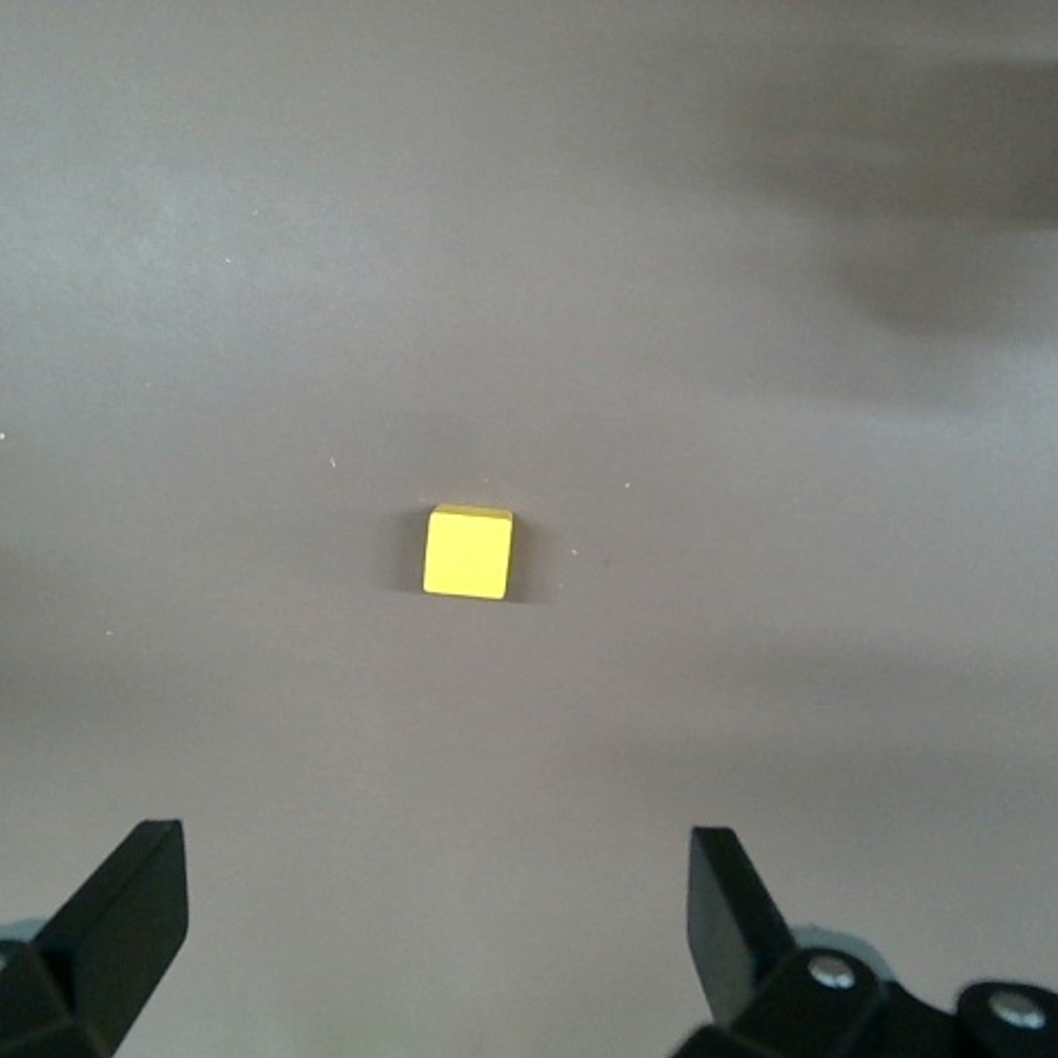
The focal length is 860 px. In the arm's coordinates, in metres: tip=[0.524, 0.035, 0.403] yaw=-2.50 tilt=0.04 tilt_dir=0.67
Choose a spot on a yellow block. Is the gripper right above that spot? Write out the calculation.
Yellow block: at (469, 537)
Where the gripper would land: (500, 566)
Offset right in the image ≈ -0.018 m
Offset up in the image ≈ 0.017 m
Image right, in the arm's axes = (cos(yaw), sin(yaw)) = (cos(-2.50), sin(-2.50)) = (-0.801, -0.598)
Image up, in the arm's axes = (-sin(yaw), cos(yaw)) = (0.598, -0.801)
Move = offset right × image right + offset up × image up = -0.018 × (-0.801, -0.598) + 0.017 × (0.598, -0.801) = (0.025, -0.003) m
New position = tip + move = (0.524, 0.035) + (0.025, -0.003) = (0.549, 0.032) m
Distance to move = √(0.025² + (-0.003)²) = 0.025 m
Lined up (within 0.02 m)? 0.025 ≥ 0.02, so no
